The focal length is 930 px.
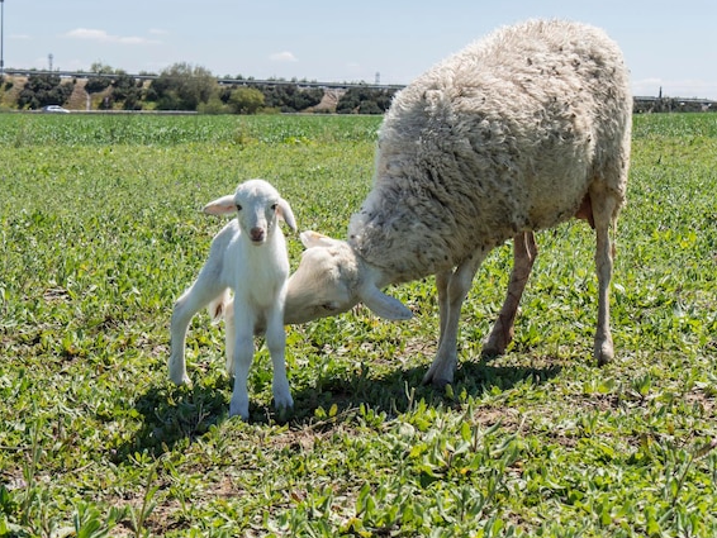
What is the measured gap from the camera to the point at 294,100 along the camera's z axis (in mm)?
71055

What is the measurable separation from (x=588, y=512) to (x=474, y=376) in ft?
6.31

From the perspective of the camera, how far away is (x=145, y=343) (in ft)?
20.2

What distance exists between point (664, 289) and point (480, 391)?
8.71 feet

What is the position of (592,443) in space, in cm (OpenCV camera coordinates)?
(113, 84, 452)

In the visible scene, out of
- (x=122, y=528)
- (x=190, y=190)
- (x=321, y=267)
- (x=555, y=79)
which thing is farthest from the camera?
(x=190, y=190)

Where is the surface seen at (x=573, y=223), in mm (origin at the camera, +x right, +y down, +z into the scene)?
(2354, -500, 10235)

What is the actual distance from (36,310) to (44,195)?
5.40 m

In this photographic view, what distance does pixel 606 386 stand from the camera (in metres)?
5.35

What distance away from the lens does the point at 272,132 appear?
32.7 meters

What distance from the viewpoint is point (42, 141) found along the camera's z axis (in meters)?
24.8

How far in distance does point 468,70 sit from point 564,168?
86 cm

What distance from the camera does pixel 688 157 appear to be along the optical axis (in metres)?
17.9

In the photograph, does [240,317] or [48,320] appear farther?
[48,320]

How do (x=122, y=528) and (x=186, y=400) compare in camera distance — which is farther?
(x=186, y=400)

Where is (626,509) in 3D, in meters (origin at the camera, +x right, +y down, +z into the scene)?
(1.08, 0.97, 3.77)

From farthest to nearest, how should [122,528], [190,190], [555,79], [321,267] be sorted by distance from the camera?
[190,190]
[555,79]
[321,267]
[122,528]

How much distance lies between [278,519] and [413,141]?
251 centimetres

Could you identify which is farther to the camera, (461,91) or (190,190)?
(190,190)

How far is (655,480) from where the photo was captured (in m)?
4.10

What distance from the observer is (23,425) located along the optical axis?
4.62 metres

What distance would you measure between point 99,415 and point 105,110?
210 ft

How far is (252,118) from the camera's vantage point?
43191mm
